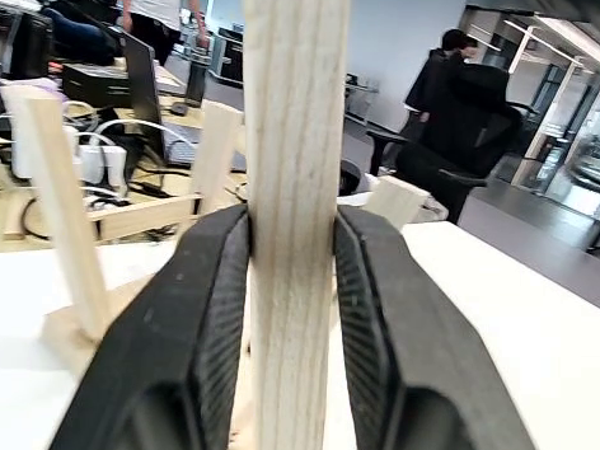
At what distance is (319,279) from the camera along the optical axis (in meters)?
0.100

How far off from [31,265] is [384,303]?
49.3 cm

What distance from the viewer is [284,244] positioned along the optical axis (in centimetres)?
9.6

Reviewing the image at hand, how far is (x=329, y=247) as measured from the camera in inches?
3.81

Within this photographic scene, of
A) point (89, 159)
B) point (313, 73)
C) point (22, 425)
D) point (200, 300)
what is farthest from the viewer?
point (89, 159)

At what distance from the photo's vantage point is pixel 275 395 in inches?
4.38

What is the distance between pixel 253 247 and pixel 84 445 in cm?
5.7

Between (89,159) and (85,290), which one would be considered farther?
(89,159)

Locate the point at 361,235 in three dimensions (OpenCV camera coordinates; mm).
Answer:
(13, 2, 80)

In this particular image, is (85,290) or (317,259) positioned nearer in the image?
(317,259)

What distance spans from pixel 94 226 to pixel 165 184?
0.471 meters

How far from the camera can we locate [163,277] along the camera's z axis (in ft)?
0.223

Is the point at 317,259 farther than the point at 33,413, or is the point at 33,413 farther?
the point at 33,413

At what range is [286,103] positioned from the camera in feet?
0.279

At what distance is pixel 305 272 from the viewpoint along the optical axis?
9.9 centimetres

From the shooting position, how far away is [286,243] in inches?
3.78

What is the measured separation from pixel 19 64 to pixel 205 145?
90.9 cm

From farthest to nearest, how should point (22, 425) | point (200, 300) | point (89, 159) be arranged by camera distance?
point (89, 159), point (22, 425), point (200, 300)

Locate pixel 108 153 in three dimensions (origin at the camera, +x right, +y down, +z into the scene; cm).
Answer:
(-29.2, -11.0, 58.0)

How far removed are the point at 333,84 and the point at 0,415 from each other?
0.352 metres

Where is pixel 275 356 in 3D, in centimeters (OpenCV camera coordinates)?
(-0.7, 3.6, 10.7)

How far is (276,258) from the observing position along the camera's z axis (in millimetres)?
98
